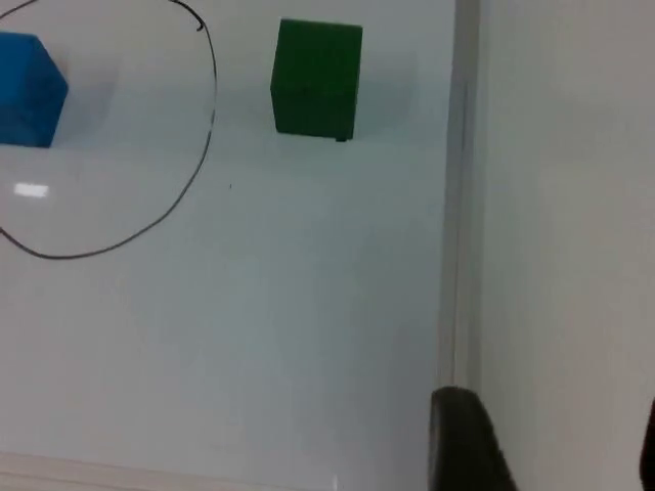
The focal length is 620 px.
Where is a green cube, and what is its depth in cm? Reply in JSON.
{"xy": [314, 86], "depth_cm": 35.9}
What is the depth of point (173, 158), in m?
0.402
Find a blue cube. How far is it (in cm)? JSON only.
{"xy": [33, 86], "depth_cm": 37.5}
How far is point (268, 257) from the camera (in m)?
0.377
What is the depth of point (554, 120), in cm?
41.0
